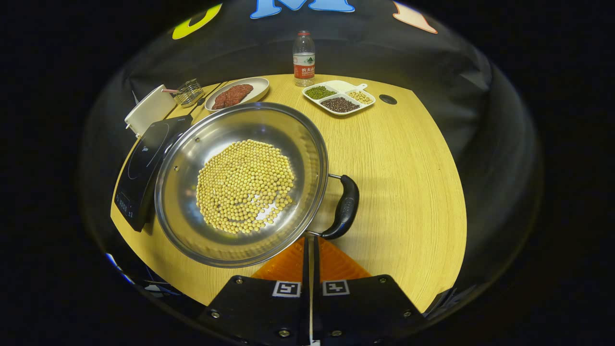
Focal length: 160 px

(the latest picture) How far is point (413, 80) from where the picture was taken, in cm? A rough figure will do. 35
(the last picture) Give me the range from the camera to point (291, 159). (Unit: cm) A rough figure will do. 23
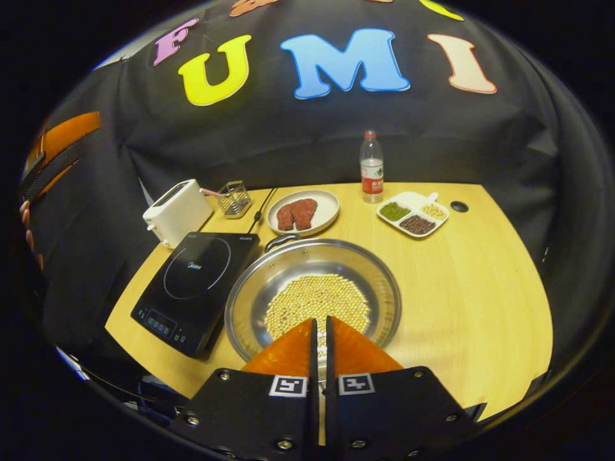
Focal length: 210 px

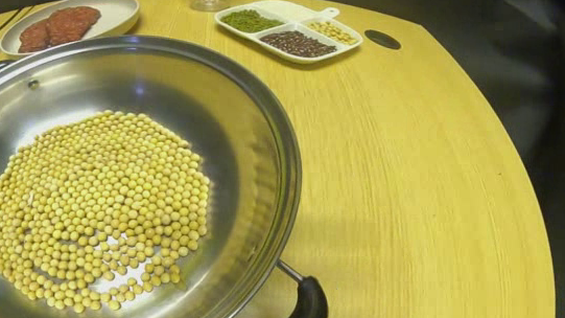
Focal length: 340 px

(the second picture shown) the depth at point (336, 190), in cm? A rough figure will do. 66
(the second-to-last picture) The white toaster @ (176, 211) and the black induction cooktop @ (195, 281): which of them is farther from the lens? white toaster
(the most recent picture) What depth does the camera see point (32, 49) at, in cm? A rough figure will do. 34
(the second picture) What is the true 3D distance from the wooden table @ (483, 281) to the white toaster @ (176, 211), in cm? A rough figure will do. 78
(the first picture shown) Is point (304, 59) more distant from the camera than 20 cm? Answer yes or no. Yes
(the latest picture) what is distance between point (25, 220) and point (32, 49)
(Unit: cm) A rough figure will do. 31
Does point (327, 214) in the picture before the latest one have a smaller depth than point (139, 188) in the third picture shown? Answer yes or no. No
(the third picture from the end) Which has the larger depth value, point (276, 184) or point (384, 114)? point (384, 114)
